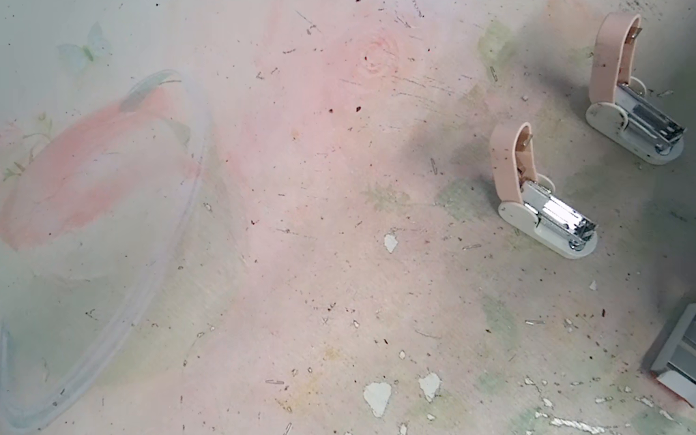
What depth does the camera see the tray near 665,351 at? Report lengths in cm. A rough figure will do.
I'd say 33 cm.

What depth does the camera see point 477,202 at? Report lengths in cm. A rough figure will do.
I'd say 35 cm.

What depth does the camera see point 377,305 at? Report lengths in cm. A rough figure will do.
I'd say 32 cm.

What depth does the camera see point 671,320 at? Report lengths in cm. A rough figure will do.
I'd say 34 cm.

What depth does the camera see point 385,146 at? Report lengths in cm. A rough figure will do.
I'd say 36 cm.

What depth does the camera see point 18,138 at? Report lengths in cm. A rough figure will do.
I'd say 34 cm.

